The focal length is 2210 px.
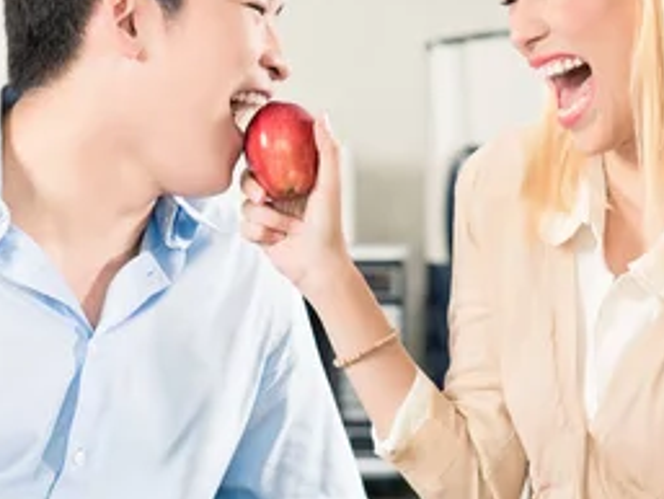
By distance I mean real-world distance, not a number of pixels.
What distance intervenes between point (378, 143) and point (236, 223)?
2.10 m

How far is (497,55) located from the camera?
3.80m

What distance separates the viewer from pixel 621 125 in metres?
1.73

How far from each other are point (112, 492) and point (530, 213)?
1.31 feet

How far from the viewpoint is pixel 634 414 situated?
5.47ft

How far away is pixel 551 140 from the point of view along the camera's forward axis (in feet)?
5.97

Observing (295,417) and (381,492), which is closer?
(295,417)

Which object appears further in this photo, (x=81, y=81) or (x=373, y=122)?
(x=373, y=122)

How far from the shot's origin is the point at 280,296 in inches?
73.6

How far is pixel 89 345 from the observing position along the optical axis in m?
1.75

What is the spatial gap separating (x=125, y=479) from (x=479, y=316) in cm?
31

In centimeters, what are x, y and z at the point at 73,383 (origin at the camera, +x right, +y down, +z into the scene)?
(-20, 11, 175)

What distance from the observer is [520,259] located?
176 centimetres

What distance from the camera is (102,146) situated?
1811 millimetres

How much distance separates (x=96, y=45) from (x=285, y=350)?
0.30 m

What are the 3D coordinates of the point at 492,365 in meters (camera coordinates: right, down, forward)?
(0.13, 0.09, 1.78)

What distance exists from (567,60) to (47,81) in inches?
17.5

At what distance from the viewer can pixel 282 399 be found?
6.11 ft

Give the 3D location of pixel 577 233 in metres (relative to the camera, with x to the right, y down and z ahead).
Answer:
(0.19, -0.01, 1.75)

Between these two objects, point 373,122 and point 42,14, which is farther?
point 373,122

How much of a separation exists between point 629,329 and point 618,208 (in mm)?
121
